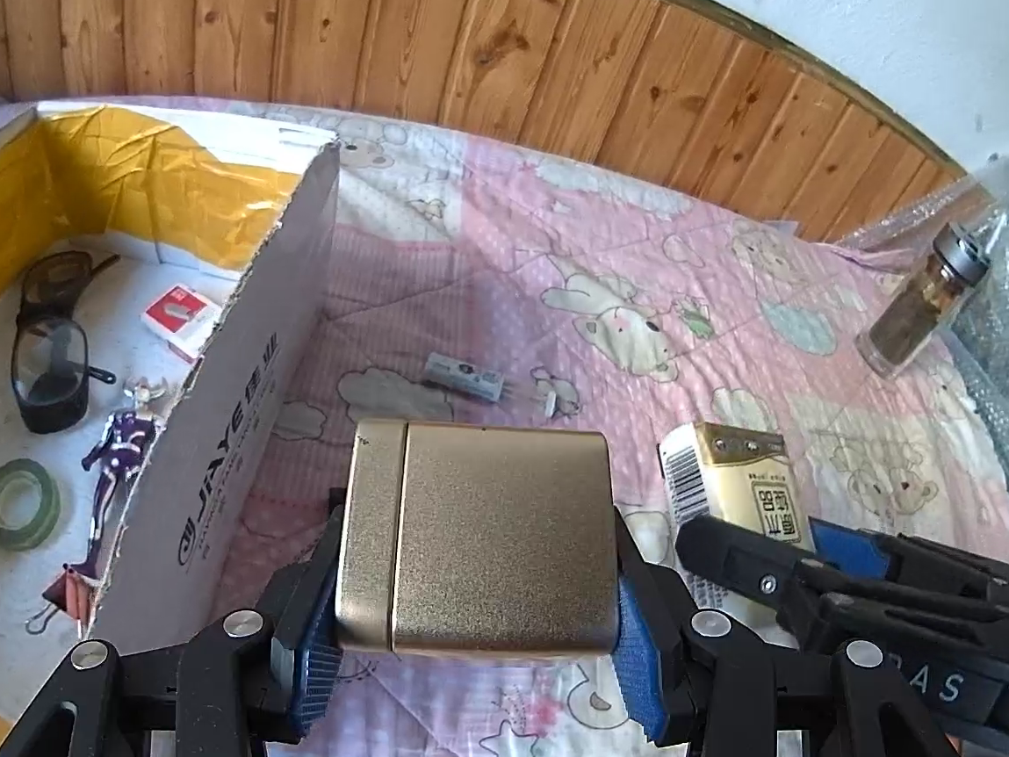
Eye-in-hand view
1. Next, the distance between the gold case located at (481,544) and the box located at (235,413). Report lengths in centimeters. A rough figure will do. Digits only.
14
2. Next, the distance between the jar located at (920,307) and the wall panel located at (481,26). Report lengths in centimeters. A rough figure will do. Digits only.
54
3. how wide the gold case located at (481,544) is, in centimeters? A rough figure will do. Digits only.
5
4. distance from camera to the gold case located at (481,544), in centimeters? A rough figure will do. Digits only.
9
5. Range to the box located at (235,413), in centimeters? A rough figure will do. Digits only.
19
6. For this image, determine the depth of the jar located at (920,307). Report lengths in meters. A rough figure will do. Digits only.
0.43
